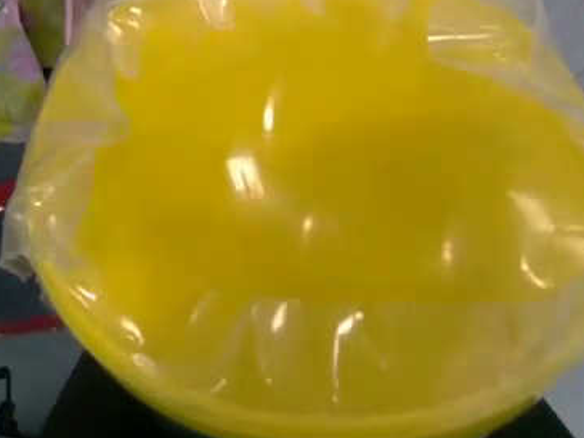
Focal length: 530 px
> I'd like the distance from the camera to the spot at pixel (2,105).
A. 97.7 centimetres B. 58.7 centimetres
B.
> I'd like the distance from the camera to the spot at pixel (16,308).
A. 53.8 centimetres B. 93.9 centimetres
B.
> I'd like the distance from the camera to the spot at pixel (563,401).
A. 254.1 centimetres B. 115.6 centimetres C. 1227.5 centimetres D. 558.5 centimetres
B.
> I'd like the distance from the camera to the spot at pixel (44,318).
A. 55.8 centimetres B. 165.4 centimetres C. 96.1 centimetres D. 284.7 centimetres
C.
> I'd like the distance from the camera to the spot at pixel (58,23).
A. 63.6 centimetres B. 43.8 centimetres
A.
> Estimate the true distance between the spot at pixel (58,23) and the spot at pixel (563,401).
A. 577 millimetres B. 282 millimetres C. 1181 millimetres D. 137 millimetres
C.
